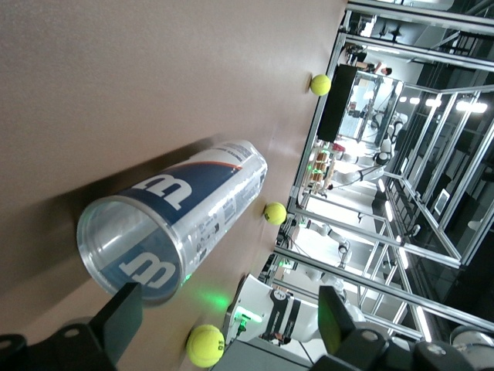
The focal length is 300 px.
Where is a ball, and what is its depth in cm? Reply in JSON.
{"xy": [204, 347], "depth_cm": 49.6}
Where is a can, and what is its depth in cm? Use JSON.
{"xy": [148, 235], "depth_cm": 20.9}
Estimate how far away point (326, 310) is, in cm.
13.5
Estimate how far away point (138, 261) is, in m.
0.205
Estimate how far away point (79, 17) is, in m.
0.144
